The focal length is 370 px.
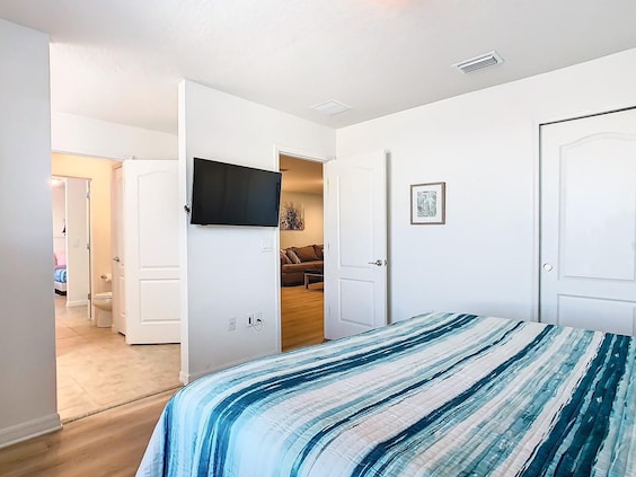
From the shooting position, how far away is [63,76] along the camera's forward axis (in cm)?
280

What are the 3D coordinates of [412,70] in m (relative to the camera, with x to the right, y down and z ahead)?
(0.70, -1.25, 2.78)

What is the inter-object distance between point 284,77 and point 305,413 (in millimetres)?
2509

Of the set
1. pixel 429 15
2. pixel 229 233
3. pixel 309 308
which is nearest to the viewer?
pixel 429 15

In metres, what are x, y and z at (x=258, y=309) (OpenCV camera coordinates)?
(-0.55, 0.67, 3.42)

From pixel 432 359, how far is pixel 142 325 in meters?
3.43

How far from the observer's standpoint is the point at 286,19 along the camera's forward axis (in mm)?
2092

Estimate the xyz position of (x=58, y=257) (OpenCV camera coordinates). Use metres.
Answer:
(-5.80, 0.44, 8.15)

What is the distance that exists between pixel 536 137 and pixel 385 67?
4.24 ft

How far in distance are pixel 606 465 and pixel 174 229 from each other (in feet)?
13.2

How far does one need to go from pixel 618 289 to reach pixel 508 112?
1543 mm

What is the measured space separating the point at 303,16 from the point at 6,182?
1907mm

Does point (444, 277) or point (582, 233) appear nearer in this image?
point (582, 233)

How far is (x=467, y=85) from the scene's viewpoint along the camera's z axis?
10.0 ft

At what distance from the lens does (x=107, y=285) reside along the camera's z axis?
517cm

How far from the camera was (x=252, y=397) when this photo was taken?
114 cm

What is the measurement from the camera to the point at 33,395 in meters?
2.13

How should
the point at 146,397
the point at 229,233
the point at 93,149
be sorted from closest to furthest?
the point at 146,397 → the point at 229,233 → the point at 93,149

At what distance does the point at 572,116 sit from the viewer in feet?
8.98

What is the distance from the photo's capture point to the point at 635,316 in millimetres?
2511

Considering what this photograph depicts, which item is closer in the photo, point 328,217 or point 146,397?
point 146,397

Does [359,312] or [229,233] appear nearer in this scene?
[229,233]

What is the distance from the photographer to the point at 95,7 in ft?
6.49
